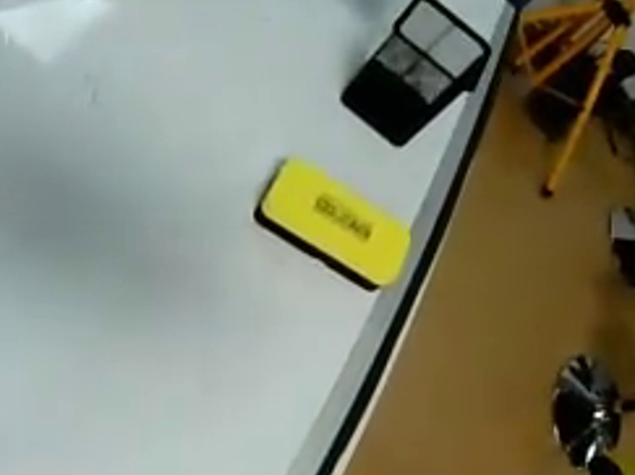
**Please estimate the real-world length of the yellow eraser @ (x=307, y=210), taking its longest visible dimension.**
109 millimetres

